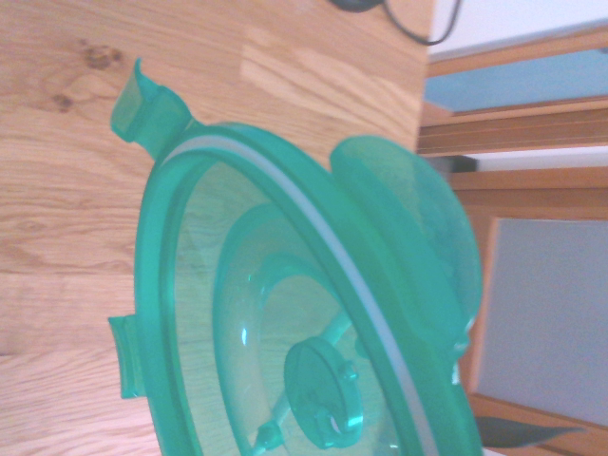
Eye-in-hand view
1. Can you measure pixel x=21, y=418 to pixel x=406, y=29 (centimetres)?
~53.8 centimetres
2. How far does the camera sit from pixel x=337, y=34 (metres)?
~0.582 metres
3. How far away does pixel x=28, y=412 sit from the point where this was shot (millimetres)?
~391 millimetres
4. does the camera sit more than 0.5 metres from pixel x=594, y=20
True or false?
true
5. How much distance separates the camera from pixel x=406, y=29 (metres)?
~0.660 metres
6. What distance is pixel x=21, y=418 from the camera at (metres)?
~0.388 metres
